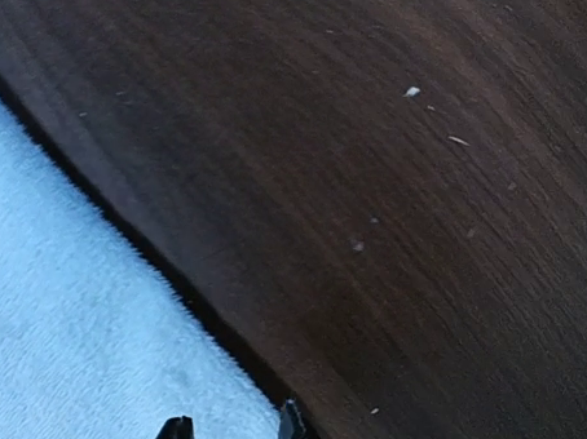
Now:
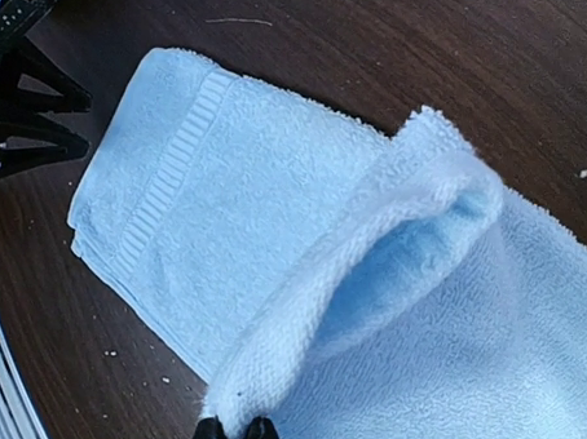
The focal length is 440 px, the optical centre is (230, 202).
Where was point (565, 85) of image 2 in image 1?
out of view
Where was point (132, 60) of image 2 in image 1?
out of view
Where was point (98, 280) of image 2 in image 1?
out of view
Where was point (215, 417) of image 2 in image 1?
on the gripper
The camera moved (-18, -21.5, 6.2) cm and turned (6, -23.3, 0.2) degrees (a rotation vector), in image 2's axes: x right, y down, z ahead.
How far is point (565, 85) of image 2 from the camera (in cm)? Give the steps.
Match in image 1: out of view, so can't triangulate
Estimated depth ≈ 16.9 cm
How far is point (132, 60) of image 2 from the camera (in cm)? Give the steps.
Match in image 1: out of view, so can't triangulate
Estimated depth ≈ 33.0 cm
